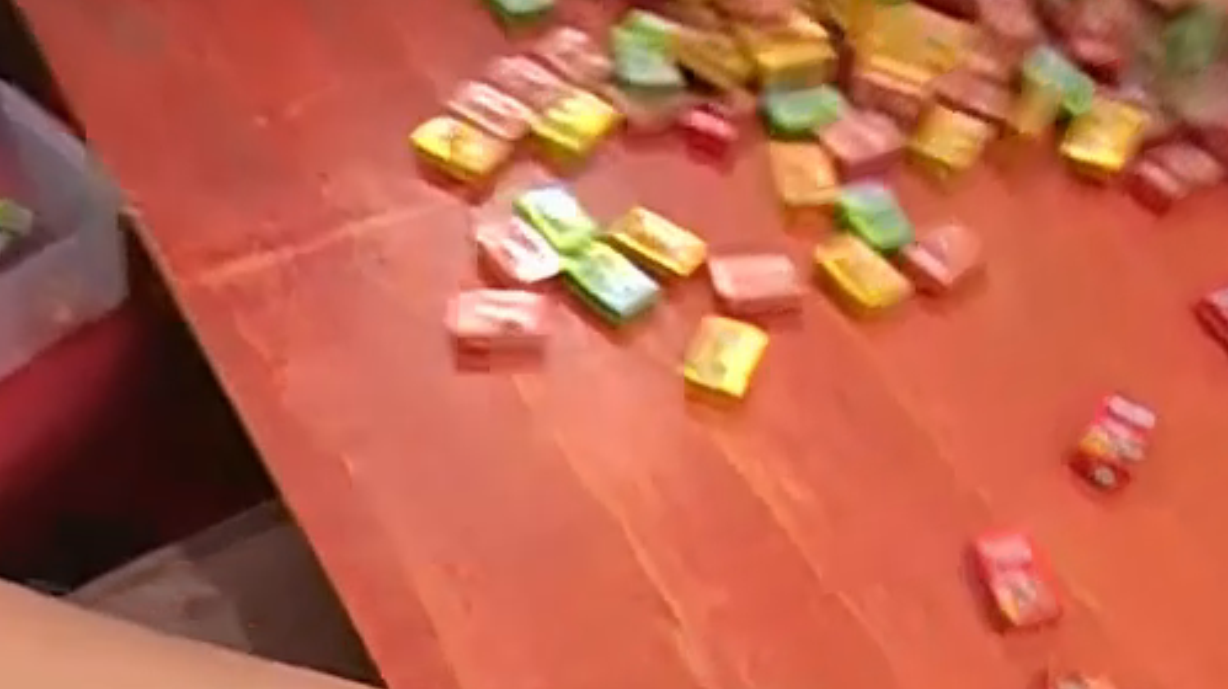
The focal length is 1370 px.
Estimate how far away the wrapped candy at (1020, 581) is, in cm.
35.1
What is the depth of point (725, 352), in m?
0.379
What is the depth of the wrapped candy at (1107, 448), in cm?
37.9
